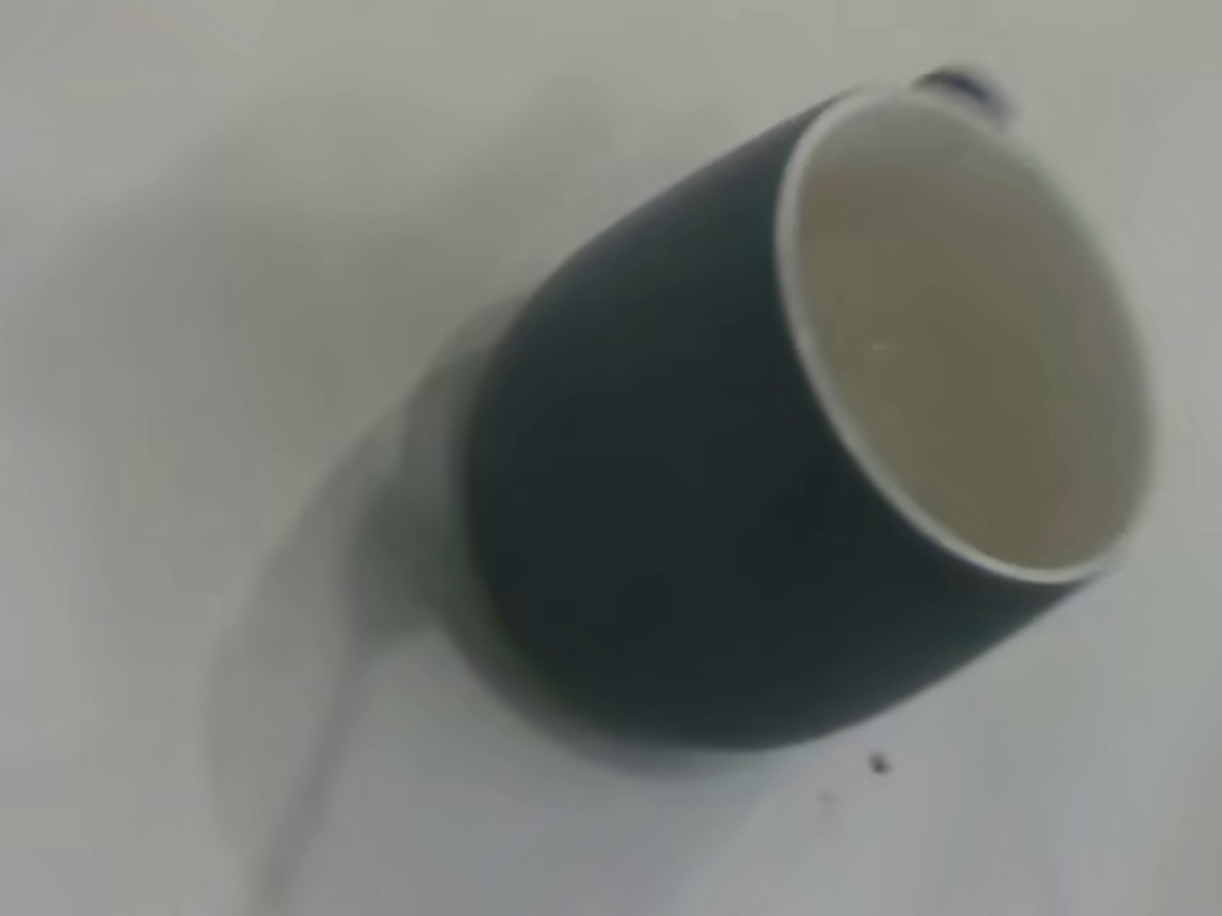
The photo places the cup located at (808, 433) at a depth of 231 millimeters.
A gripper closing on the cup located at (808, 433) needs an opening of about 115 millimeters.
